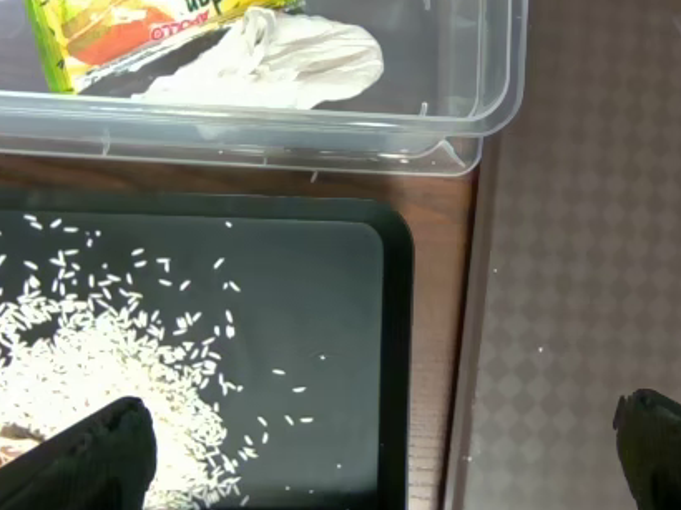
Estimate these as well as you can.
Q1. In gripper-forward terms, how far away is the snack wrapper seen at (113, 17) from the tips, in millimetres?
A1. 221 millimetres.

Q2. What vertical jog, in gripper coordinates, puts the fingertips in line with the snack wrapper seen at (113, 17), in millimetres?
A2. Up: 50 millimetres.

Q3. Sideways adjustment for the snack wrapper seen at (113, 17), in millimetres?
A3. Left: 136 millimetres.

